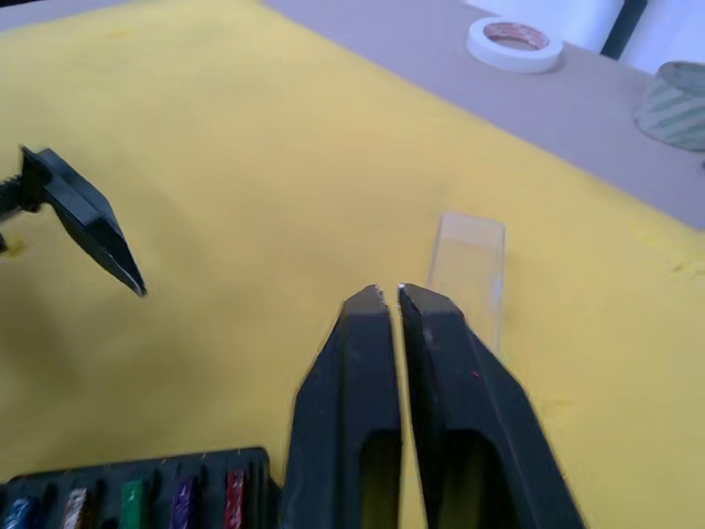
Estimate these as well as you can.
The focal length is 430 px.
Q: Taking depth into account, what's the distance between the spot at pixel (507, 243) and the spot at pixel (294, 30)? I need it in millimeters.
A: It's about 336 mm.
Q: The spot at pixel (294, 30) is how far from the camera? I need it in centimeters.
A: Roughly 44.9 cm.
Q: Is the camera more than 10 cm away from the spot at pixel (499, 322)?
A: Yes.
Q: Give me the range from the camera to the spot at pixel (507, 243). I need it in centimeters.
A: Estimated at 25.6 cm.
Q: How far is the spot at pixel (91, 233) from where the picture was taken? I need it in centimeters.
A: 15.6 cm, roughly.
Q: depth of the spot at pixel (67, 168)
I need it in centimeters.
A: It's about 17.4 cm away.
